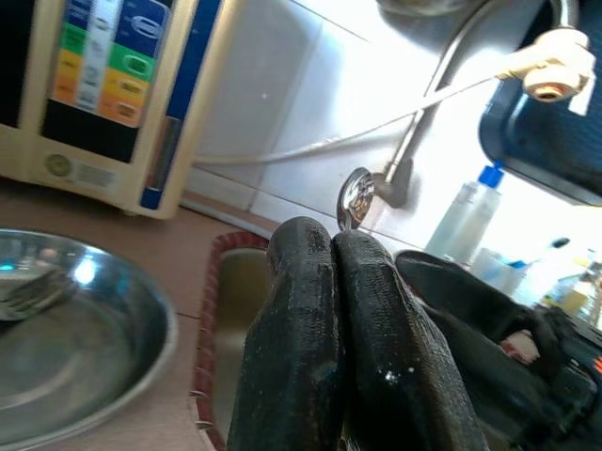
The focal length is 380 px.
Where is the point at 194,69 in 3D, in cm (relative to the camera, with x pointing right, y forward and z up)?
(-9.3, 31.7, 13.2)

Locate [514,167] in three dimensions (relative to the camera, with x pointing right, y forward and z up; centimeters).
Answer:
(33.6, 60.2, 9.4)

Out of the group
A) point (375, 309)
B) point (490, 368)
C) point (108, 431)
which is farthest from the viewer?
point (108, 431)

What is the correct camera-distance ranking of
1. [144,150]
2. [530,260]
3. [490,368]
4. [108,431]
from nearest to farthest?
[490,368] → [108,431] → [144,150] → [530,260]

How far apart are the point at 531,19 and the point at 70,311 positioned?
2.090 feet

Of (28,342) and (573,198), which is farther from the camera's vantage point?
(573,198)

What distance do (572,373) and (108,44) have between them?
0.360m

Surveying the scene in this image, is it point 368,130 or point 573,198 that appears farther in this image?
point 573,198

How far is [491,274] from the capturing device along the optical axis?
1.987 feet

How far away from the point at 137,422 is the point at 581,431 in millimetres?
205

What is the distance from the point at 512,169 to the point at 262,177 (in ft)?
1.322

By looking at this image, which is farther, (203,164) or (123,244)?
(203,164)

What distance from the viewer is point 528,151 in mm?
561

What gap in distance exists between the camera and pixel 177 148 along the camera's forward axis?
342 mm

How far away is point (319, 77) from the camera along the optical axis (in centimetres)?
50.7

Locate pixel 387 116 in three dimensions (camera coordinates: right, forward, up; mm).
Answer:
(108, 494, 145)

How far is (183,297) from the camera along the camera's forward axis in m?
0.314

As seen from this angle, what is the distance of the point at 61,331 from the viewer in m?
0.224

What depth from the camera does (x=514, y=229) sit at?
26.43 inches

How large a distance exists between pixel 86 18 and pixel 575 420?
0.384 metres

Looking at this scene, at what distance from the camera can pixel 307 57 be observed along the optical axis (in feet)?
1.624

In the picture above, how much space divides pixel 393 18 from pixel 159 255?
1.391 ft

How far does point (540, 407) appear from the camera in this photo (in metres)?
0.147
